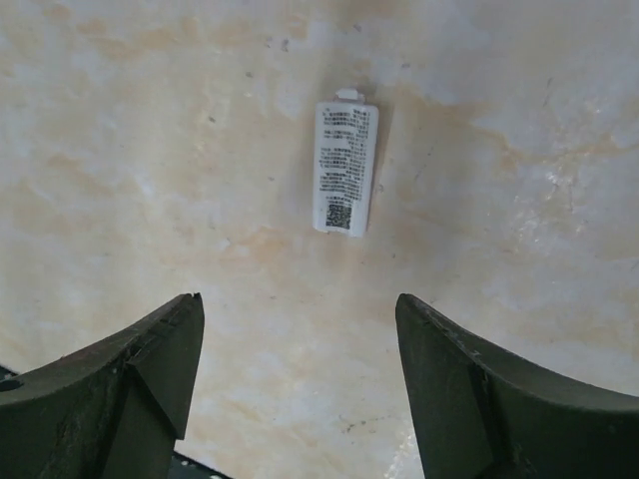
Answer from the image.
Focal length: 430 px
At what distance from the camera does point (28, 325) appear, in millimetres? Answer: In camera coordinates, point (28, 325) has a depth of 279 mm.
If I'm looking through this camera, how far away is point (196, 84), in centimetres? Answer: Point (196, 84) sits 18.1 cm from the camera.
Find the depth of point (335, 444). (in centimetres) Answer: Point (335, 444) has a depth from the camera of 24.3 cm.
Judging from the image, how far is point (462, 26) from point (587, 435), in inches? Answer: The real-world distance between point (462, 26) and point (587, 435) is approximately 5.4 in.
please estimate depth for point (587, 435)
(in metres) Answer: Measured from the camera, point (587, 435) is 0.049 m away.
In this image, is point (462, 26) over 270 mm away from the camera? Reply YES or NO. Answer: NO.
